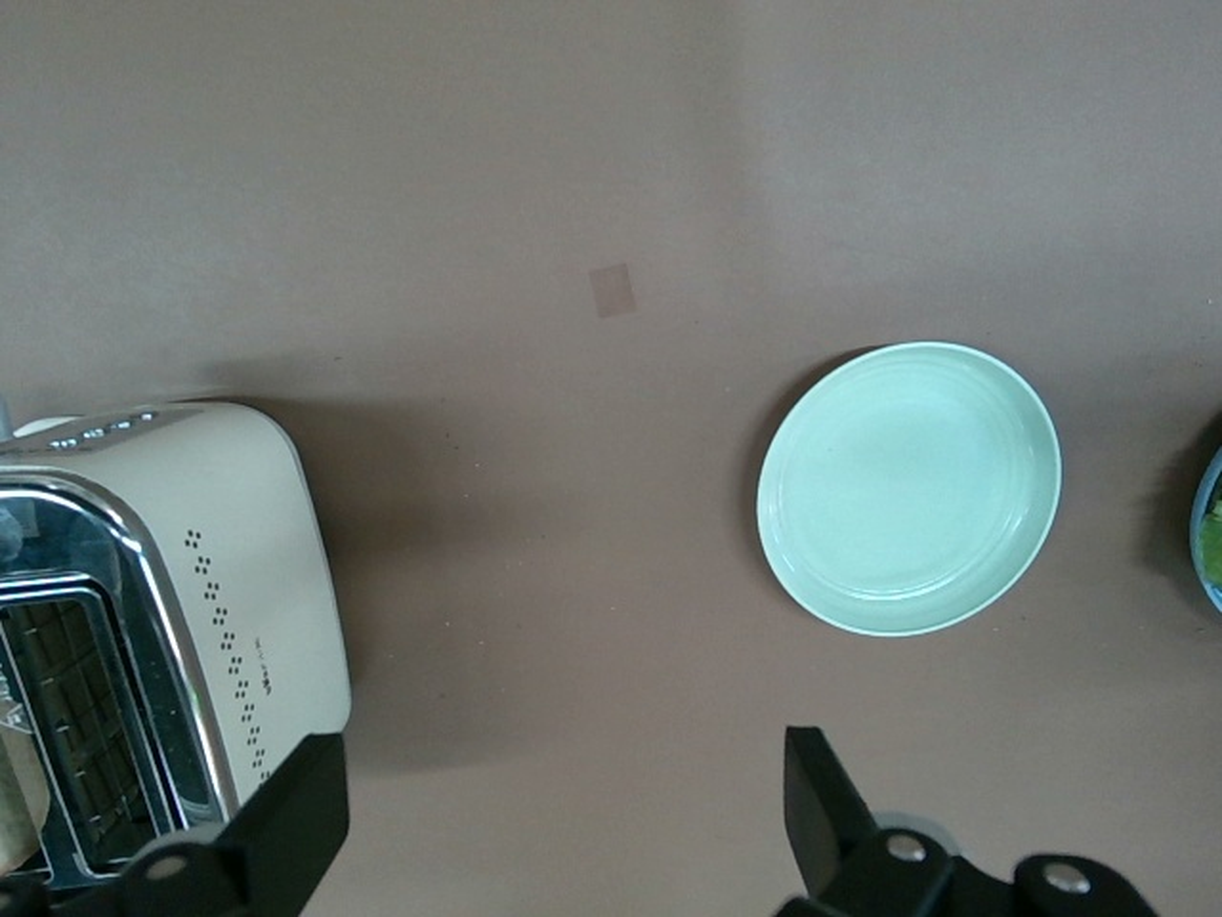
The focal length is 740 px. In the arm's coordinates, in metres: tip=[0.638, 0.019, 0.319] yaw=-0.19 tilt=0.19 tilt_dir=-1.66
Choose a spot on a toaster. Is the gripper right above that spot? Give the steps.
Toaster: at (172, 654)
Going straight down, the gripper lands at: (590, 424)
Gap right in the picture ≈ -0.179 m
Gap up in the picture ≈ -0.055 m
Picture right, in the arm's axes = (cos(yaw), sin(yaw)) = (cos(-0.19), sin(-0.19)) = (0.982, -0.189)
Picture up, in the arm's axes = (-sin(yaw), cos(yaw)) = (0.189, 0.982)
Move = gap right × picture right + gap up × picture up = -0.179 × (0.982, -0.189) + (-0.055) × (0.189, 0.982) = (-0.186, -0.020) m
Target = tip + move = (0.638, 0.019) + (-0.186, -0.020) = (0.452, -0.001) m
Length of the move = √((-0.186)² + (-0.020)²) = 0.187 m
Lined up (within 0.02 m)? 0.187 ≥ 0.02, so no
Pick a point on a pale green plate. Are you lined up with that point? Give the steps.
Pale green plate: at (909, 478)
Going straight down, the gripper lands at: (590, 424)
Gap right in the picture ≈ 0.210 m
Gap up in the picture ≈ -0.040 m
Picture right, in the arm's axes = (cos(yaw), sin(yaw)) = (cos(-0.19), sin(-0.19)) = (0.982, -0.189)
Picture up, in the arm's axes = (-sin(yaw), cos(yaw)) = (0.189, 0.982)
Move = gap right × picture right + gap up × picture up = 0.210 × (0.982, -0.189) + (-0.040) × (0.189, 0.982) = (0.199, -0.079) m
Target = tip + move = (0.638, 0.019) + (0.199, -0.079) = (0.837, -0.060) m
Length of the move = √(0.199² + (-0.079)²) = 0.214 m
Lined up (within 0.02 m)? 0.214 ≥ 0.02, so no
